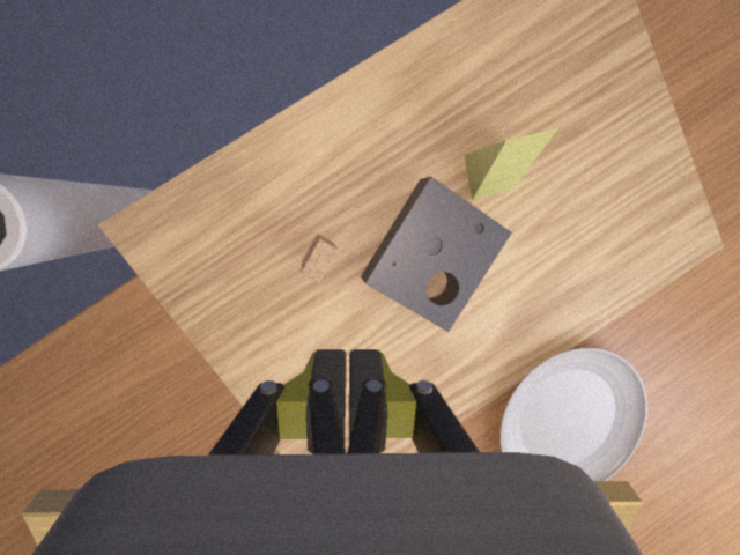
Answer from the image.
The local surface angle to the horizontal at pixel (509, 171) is 62 deg.
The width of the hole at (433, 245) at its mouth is 1.9 centimeters.
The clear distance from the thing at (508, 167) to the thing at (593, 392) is 20.0 centimeters.
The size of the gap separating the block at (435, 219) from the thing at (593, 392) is 12.3 centimeters.
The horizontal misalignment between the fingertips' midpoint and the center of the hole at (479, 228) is 16.1 centimeters.
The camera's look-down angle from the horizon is 76 deg.
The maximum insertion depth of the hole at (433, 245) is 0.4 centimeters.
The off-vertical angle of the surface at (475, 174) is 0 deg.
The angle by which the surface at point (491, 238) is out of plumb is 90 deg.
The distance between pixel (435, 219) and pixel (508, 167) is 8.4 centimeters.
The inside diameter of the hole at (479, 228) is 1.1 centimeters.
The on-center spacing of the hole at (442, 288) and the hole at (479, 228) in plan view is 7.1 centimeters.
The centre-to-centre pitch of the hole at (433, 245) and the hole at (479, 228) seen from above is 5.0 centimeters.
